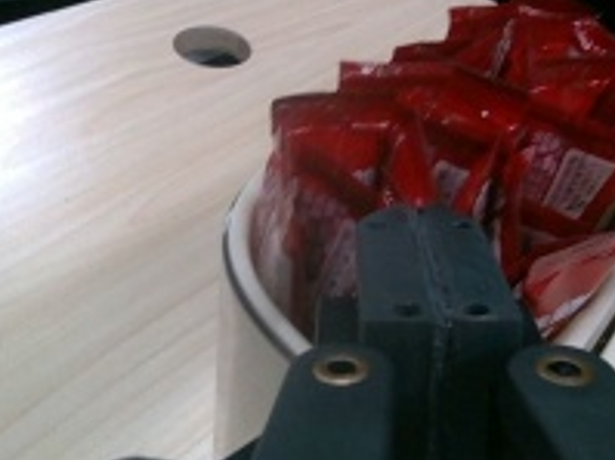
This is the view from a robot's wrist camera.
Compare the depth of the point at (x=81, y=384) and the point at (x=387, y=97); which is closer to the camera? Pretty sure it's the point at (x=387, y=97).
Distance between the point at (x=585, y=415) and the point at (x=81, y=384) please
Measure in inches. Roughly 9.0 in in a straight line.
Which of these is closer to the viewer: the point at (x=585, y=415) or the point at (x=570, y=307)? Pretty sure it's the point at (x=585, y=415).
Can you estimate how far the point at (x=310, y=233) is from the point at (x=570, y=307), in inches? roughly 2.2 in
